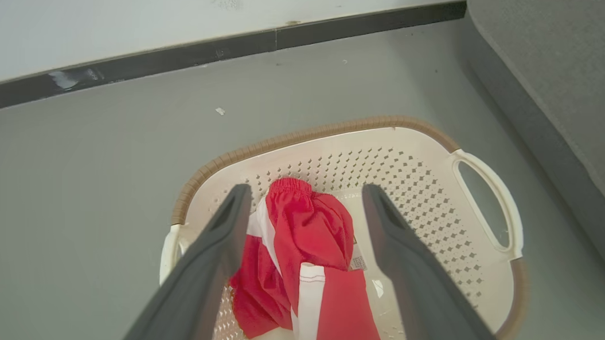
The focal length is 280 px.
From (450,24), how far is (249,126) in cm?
51.2

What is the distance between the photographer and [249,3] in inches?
16.86

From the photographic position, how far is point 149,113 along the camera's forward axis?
464 millimetres

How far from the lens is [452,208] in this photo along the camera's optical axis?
0.301 metres

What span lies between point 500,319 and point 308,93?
0.408m

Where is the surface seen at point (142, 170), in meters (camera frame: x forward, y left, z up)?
(0.425, 0.241, 0.000)

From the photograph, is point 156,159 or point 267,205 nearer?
point 267,205

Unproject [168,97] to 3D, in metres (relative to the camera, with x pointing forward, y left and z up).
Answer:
(0.479, 0.230, 0.126)

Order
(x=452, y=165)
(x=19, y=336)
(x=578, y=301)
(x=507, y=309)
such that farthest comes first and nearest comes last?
1. (x=578, y=301)
2. (x=19, y=336)
3. (x=452, y=165)
4. (x=507, y=309)

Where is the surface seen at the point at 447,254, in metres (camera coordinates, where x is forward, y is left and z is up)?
(0.315, -0.165, -0.097)

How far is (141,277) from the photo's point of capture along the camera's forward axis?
36.9 centimetres

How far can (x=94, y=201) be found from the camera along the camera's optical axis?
0.403 meters

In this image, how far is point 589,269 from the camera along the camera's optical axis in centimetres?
40.2

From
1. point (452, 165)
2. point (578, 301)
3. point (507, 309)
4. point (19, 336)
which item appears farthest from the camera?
point (578, 301)

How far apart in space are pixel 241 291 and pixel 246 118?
0.267m

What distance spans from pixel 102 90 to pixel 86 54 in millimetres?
61

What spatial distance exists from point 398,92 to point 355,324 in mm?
401

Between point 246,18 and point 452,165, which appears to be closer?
point 452,165

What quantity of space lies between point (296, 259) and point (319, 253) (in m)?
0.024

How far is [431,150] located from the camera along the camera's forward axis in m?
0.300

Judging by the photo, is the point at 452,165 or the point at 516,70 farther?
the point at 516,70

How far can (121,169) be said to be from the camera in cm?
42.4

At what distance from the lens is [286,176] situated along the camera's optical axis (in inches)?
13.24
